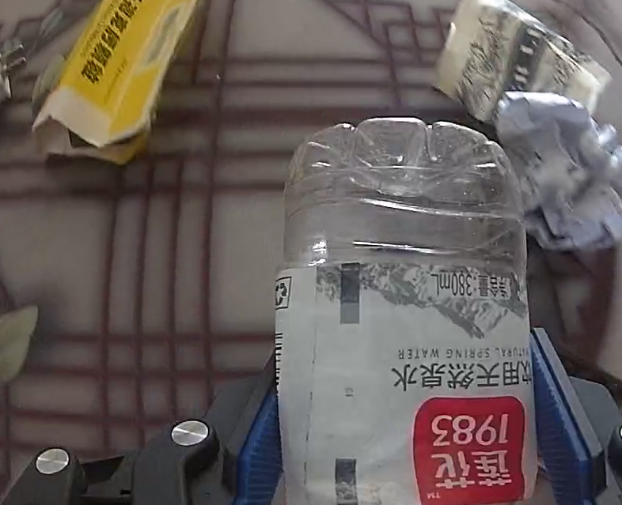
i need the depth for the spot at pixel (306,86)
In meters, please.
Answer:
0.231
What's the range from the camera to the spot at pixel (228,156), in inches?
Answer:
8.4
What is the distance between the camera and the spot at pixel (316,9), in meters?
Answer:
0.254
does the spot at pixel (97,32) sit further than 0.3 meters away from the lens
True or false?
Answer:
false
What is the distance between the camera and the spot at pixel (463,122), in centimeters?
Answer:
22.7
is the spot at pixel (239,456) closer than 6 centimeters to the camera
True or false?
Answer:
false
